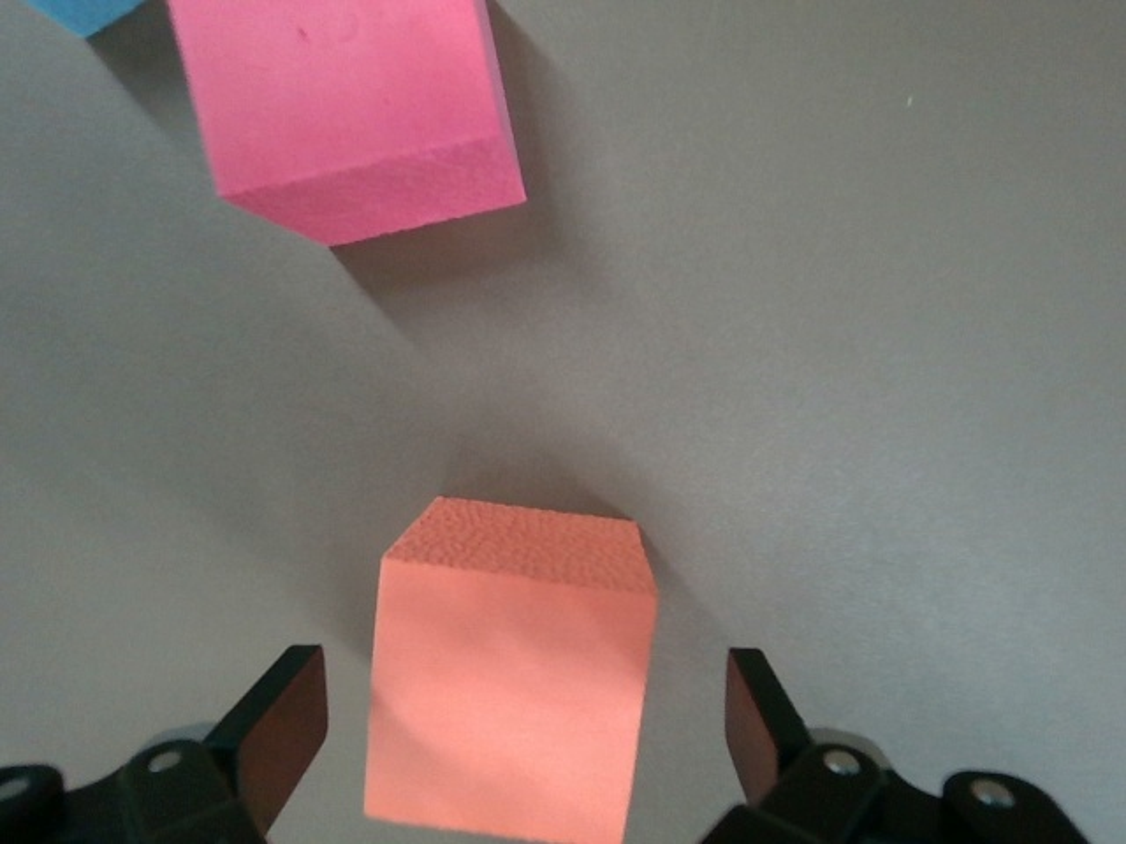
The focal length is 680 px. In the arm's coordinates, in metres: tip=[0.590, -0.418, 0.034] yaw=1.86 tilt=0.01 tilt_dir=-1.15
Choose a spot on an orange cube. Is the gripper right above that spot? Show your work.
Orange cube: at (507, 686)
Spot straight below the gripper: (525, 687)
Gap right in the image: about -0.002 m
Gap up in the image: about 0.010 m
Image right, in the arm's axes = (cos(yaw), sin(yaw)) = (cos(1.86), sin(1.86)) = (-0.285, 0.958)
Image up, in the arm's axes = (-sin(yaw), cos(yaw)) = (-0.958, -0.285)
Move = gap right * image right + gap up * image up = -0.002 * (-0.285, 0.958) + 0.010 * (-0.958, -0.285) = (-0.009, -0.005) m
Target = tip + move = (0.590, -0.418) + (-0.009, -0.005) = (0.581, -0.423) m
Distance to move = sqrt((-0.009)^2 + (-0.005)^2) = 0.010 m
Lined up (within 0.02 m)? 0.010 < 0.02, so yes
